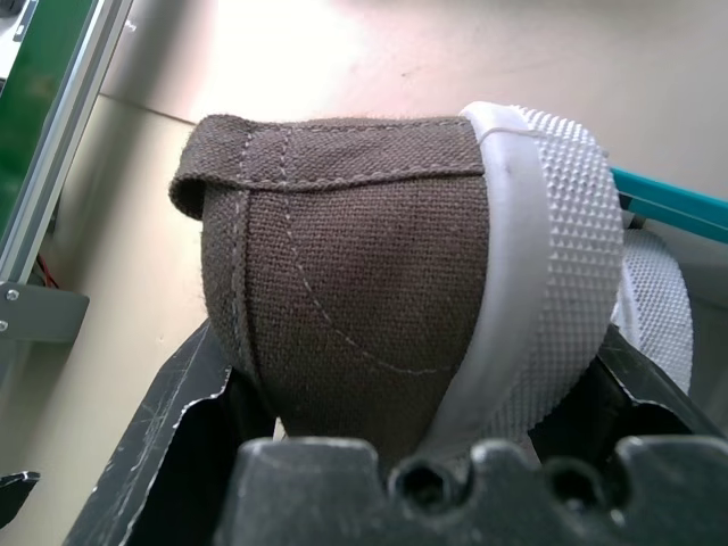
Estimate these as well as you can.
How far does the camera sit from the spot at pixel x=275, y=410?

The depth is 2.7 inches.

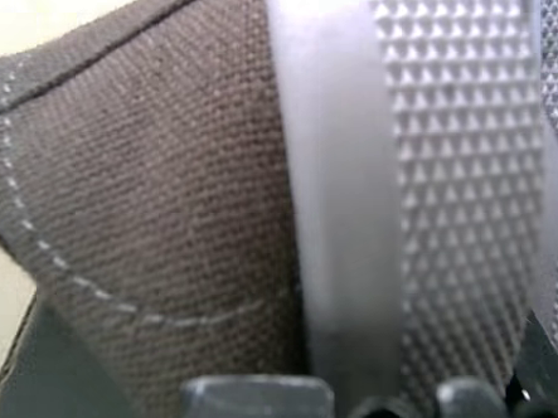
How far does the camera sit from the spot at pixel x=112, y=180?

The depth is 2.6 inches.

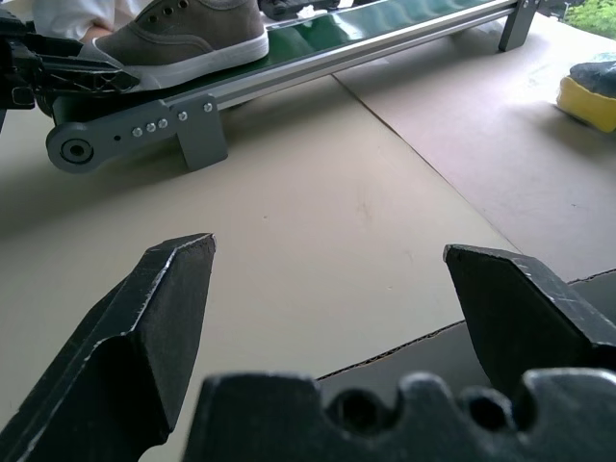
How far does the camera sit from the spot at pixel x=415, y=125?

The depth is 15.8 inches.

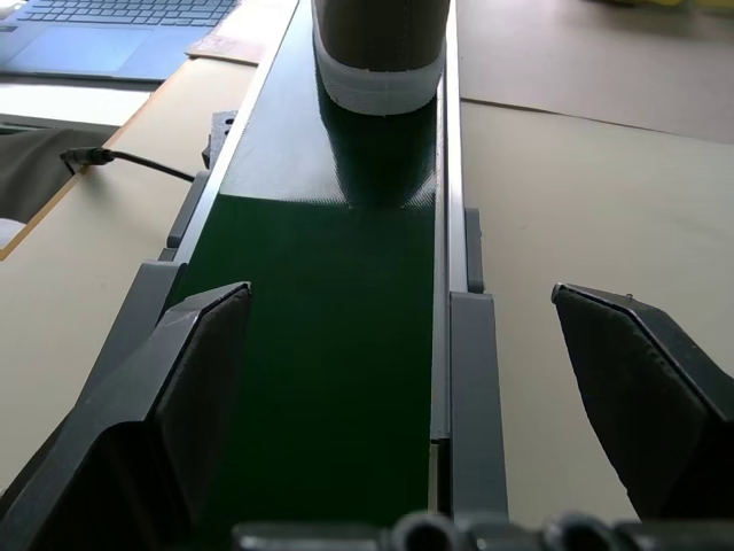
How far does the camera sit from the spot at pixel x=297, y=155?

The depth is 7.2 inches.

